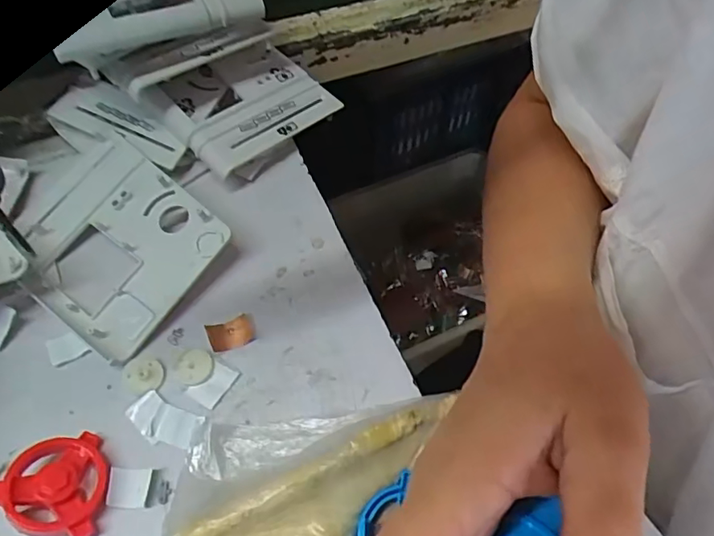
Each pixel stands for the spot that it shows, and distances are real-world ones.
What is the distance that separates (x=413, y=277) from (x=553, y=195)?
0.806 meters

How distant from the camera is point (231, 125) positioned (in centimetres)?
41.7

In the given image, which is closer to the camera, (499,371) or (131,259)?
(499,371)

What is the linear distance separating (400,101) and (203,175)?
571 millimetres

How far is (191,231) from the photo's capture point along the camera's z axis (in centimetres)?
37.3

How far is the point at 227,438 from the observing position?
315 millimetres

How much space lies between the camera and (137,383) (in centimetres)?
33.3

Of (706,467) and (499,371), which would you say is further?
(706,467)

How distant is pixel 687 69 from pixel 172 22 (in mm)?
320

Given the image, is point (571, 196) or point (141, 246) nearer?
point (571, 196)

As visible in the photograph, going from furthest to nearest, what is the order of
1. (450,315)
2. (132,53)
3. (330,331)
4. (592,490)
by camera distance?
(450,315), (132,53), (330,331), (592,490)

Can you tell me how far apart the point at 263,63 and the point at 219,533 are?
13.86 inches

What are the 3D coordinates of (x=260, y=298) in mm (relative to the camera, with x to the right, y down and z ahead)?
(-63, 20, 368)

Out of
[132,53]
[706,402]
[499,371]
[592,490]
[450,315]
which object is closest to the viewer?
[592,490]

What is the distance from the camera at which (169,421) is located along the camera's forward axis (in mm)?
323

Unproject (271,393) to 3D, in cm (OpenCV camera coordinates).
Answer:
(-5.2, 7.5, 33.5)

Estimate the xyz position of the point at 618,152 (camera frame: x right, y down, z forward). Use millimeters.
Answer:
(132, -58, 281)

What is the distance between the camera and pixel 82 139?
425 mm

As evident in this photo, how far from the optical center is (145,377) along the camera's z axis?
0.334m

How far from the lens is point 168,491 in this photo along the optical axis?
30.3 centimetres

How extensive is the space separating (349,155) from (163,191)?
0.677 meters

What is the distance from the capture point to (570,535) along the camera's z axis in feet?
0.505

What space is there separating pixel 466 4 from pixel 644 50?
1.132 ft
